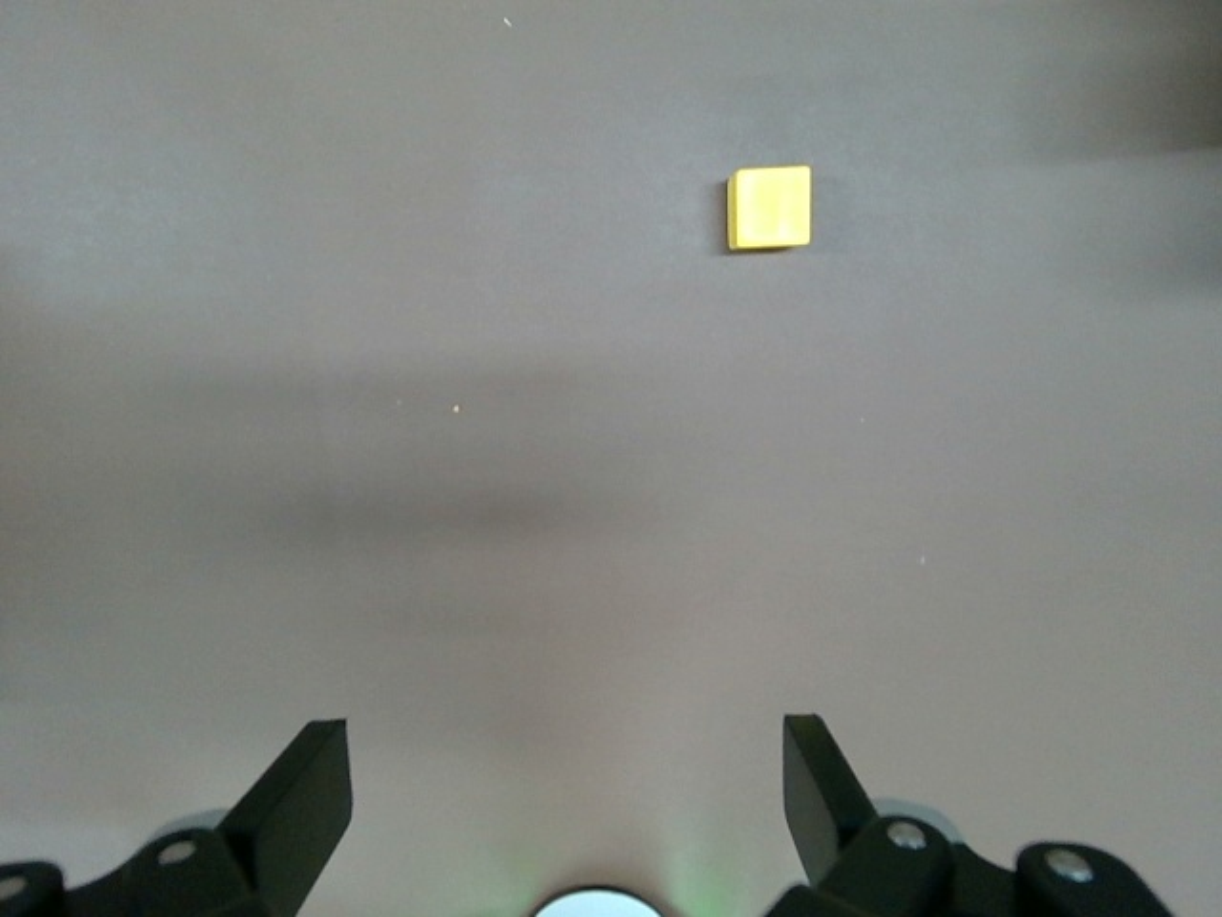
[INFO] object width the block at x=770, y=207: 5.5 cm
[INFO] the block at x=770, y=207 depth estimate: 48.9 cm
